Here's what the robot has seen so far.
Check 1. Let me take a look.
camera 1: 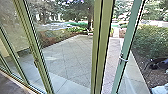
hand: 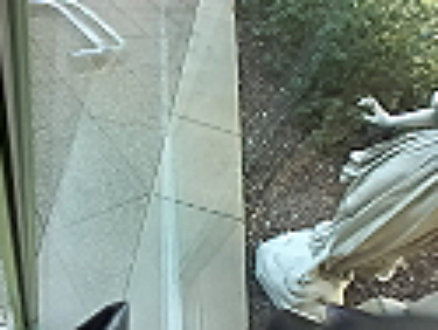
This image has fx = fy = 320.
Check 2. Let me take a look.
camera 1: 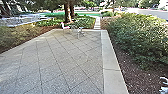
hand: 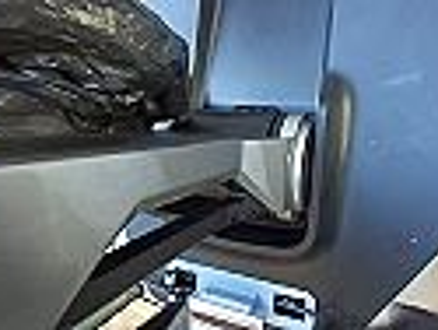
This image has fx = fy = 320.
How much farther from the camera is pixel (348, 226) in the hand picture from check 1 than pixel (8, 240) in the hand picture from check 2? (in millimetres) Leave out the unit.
1006

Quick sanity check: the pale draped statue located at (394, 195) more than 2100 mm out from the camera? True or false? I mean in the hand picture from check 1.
False

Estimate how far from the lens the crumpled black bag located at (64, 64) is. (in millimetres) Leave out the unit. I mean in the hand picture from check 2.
217

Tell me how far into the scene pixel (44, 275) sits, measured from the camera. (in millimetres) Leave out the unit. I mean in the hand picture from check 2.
118

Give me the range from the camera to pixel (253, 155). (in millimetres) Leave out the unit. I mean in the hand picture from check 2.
264

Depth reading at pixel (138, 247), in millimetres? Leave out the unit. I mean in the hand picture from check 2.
187

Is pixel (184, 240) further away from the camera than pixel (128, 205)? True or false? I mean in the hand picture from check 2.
True

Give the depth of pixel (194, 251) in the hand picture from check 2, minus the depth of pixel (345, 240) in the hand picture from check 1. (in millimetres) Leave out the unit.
-675

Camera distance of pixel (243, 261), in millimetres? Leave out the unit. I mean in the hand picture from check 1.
1431

